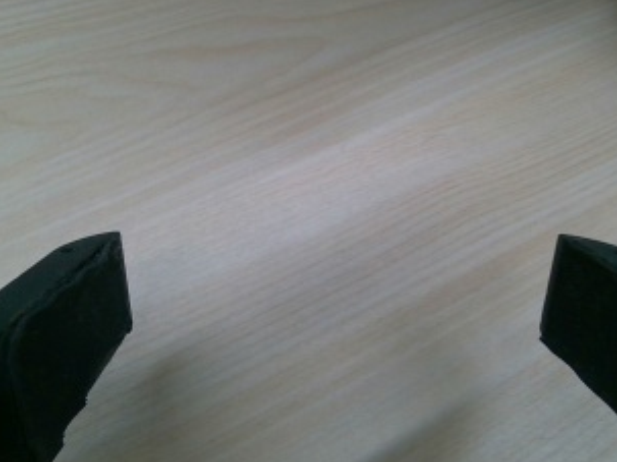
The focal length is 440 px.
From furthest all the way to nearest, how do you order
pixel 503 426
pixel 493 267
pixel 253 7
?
pixel 253 7, pixel 493 267, pixel 503 426

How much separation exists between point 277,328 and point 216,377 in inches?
0.75

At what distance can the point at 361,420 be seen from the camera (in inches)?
4.08

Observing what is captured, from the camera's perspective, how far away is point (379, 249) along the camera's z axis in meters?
0.127

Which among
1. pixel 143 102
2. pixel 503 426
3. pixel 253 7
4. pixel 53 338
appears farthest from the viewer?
pixel 253 7

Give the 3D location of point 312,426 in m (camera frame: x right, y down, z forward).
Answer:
(0.001, 0.045, 0.102)

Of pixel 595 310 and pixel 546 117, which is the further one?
pixel 546 117

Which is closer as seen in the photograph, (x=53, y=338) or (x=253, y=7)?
(x=53, y=338)

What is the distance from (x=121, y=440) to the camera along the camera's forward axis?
0.318 feet

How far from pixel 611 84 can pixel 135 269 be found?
18.6cm

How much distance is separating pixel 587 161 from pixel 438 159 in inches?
2.05

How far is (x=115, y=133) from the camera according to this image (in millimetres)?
140

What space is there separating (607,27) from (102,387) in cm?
23.5

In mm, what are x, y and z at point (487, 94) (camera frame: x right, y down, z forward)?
(66, -50, 164)

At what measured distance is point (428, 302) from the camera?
12.0 cm

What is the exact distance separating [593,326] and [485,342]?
0.039m

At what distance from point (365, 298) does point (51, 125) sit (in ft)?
0.371

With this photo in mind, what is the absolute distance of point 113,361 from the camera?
0.105 m

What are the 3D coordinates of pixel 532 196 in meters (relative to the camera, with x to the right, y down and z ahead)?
(0.071, -0.011, 0.142)

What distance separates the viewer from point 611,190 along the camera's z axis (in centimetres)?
14.6

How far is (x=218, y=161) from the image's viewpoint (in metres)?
0.138

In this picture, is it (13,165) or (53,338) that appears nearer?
(53,338)

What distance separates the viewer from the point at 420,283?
123 mm
